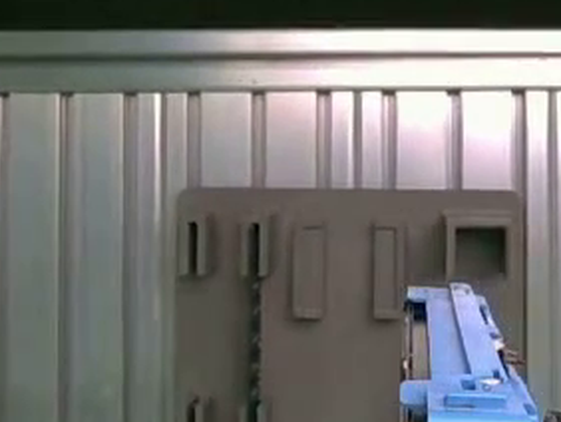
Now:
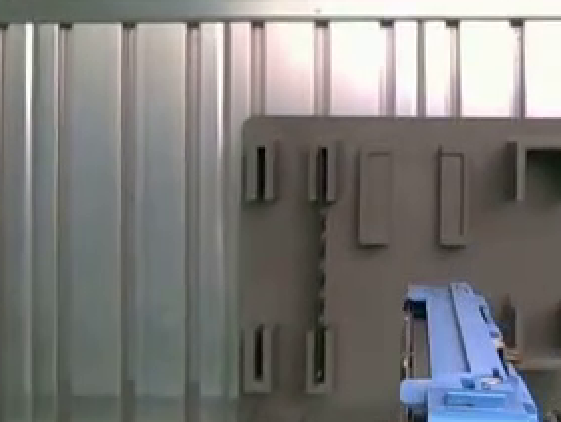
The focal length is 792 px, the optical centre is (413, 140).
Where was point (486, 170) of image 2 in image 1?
[420, 243]
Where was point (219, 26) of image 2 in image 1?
[156, 97]
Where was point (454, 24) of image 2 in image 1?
[391, 94]
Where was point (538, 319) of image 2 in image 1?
hidden
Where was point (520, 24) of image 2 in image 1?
[457, 94]
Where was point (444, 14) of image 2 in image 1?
[381, 85]
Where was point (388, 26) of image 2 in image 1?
[325, 96]
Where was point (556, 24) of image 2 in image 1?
[492, 94]
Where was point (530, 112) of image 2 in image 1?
[466, 184]
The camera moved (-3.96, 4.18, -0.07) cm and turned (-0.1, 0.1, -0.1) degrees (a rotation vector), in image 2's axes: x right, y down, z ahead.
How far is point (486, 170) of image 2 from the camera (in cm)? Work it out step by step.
Same point in image 1: (420, 243)
Lens distortion: small
Without the rotation = (420, 243) rotated by (0.1, -0.1, 0.1) degrees = (418, 242)
Disparity in y = 242 - 170 = 72 px
Pixels from centre = 242 - 140 = 102 px
Depth = (focal length · move down - pixels from centre · move ahead) / disparity = (792 · 4.18 - 102 · (-0.07)) / 72 = (3310.56 - (-7.14)) / 72 = 3317.7 / 72 = 46.1 cm
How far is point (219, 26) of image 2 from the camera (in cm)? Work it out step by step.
Same point in image 1: (156, 97)
Lens distortion: small
Without the rotation = (156, 97) rotated by (0.1, -0.1, 0.1) degrees = (155, 95)
Disparity in y = 95 - 26 = 69 px
Pixels from centre = 95 - 140 = -45 px
Depth = (focal length · move down - pixels from centre · move ahead) / disparity = (792 · 4.18 - (-45) · (-0.07)) / 69 = (3310.56 - 3.15) / 69 = 3307.41 / 69 = 47.9 cm
